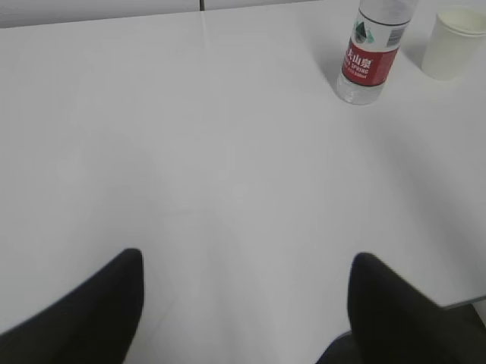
Input: Determine the 3D coordinates of the cup in the camera frame, defined as x right, y down, z forward, and express them in centimeters.
Output: (25.7, -16.6, 44.7)
Input: Suppose the camera sits at the origin with axes x right, y down, z forward. Where, in centimeters, is the label?
Output: (14.1, -13.0, 41.1)
Input: From the gripper camera's point of view, where exactly is the bottle? Please answer with x, y, z in centimeters using the axes x right, y down, z forward.
Output: (14.3, -15.2, 38.7)
